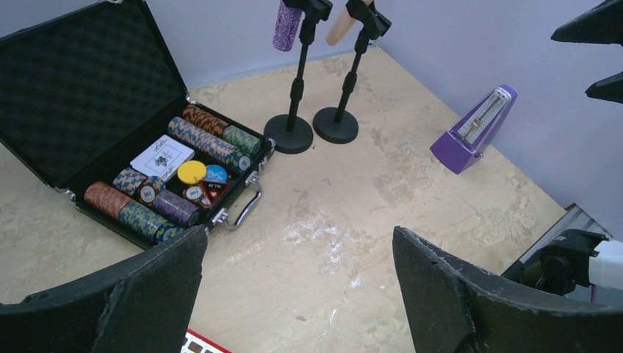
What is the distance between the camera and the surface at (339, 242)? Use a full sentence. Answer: Measured from the camera, the surface at (339, 242) is 57.5 centimeters away.
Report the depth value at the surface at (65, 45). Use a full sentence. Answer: The distance from the camera to the surface at (65, 45) comes out to 45.5 centimeters.
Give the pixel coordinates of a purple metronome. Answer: (474, 132)
